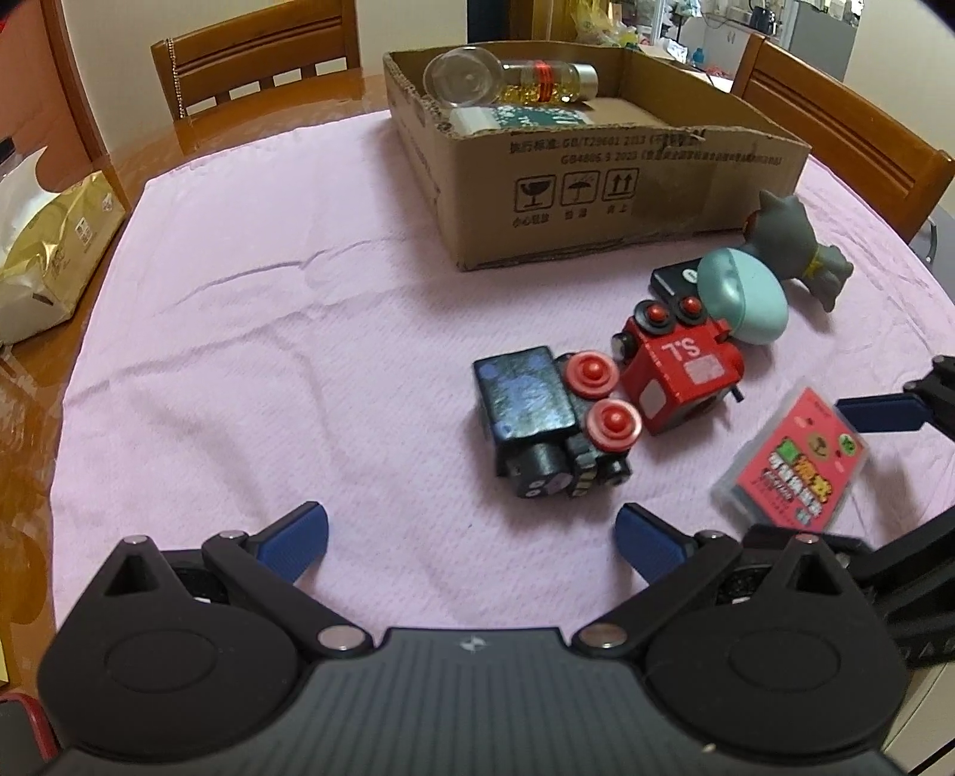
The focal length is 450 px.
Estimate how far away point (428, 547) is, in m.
0.145
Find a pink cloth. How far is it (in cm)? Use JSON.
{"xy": [286, 335], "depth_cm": 19.8}
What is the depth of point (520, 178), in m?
0.182
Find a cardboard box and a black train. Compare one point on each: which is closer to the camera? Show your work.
Cardboard box: at (668, 154), depth ≈ 18.7 cm
Black train: at (555, 429), depth ≈ 14.0 cm
Compare the depths: 14.0 < 18.7
Closer: black train
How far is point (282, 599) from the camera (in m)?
0.068
